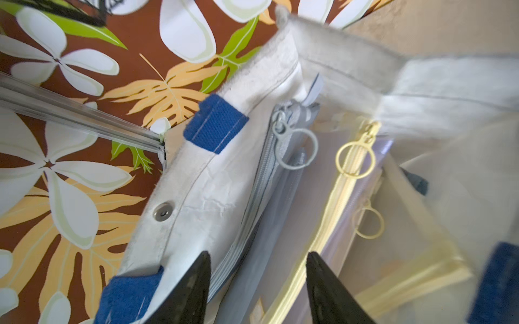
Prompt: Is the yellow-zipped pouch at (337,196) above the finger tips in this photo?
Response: yes

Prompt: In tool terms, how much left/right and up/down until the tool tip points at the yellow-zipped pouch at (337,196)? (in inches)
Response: right 2.2 in; up 0.3 in

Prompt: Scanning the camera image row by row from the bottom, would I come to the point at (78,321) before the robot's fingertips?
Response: yes

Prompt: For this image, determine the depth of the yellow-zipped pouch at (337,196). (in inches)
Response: ~5.1 in

